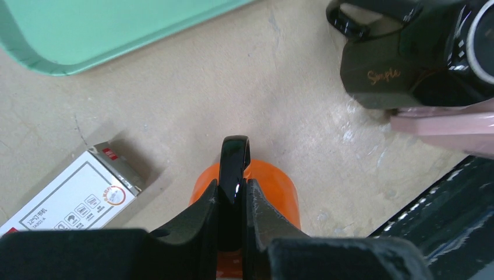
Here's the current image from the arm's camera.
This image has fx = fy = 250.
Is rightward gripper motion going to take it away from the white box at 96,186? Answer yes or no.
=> Yes
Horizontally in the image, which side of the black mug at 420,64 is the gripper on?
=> left
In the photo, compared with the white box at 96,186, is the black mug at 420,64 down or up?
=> up
